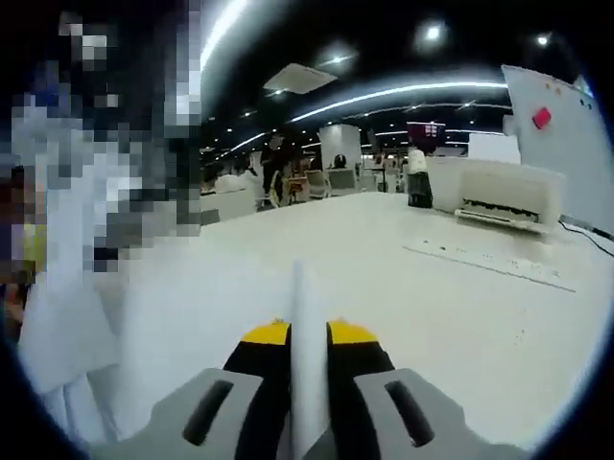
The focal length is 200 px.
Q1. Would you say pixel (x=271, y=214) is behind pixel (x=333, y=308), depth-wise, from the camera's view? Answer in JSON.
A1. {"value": true}

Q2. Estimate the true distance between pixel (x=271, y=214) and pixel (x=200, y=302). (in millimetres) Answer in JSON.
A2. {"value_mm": 428}

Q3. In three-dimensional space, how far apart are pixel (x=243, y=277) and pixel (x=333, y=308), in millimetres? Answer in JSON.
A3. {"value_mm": 118}

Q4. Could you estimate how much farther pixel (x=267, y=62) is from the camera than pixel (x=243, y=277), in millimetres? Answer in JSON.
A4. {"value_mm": 1842}

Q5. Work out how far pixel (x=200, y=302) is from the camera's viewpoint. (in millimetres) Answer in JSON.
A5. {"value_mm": 176}

